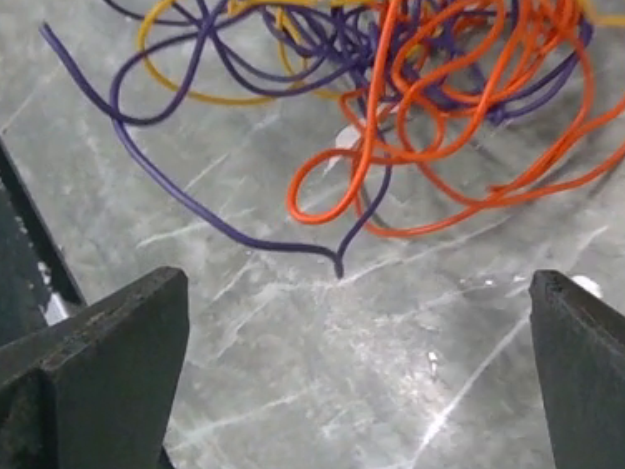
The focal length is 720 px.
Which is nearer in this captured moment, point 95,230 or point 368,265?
point 368,265

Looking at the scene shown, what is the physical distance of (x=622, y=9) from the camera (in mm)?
189

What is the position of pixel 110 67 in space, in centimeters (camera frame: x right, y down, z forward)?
(-8.2, -6.9, 30.1)

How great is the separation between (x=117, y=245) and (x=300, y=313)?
0.087 m

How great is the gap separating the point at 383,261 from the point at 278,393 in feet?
0.171

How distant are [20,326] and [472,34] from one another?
0.670 ft

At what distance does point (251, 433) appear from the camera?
0.749 ft

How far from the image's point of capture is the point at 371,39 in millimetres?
218

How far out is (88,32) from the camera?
314 mm

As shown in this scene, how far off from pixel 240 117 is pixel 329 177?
0.153ft

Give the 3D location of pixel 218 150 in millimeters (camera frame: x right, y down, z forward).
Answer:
(-33, -30, 259)

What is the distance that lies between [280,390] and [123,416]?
0.366 feet

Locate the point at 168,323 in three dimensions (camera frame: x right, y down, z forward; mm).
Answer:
(-26, 16, 139)

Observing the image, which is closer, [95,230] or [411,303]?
[411,303]

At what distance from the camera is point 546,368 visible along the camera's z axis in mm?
134

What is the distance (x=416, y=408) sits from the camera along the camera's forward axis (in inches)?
7.88

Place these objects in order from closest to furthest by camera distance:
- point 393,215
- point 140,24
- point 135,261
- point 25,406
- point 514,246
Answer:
point 25,406
point 514,246
point 393,215
point 135,261
point 140,24

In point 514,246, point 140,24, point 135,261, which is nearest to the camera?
point 514,246

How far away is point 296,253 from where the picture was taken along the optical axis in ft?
0.763

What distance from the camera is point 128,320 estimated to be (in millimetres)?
119

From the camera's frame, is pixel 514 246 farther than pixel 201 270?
No

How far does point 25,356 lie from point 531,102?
150 mm

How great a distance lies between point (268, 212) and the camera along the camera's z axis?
242mm
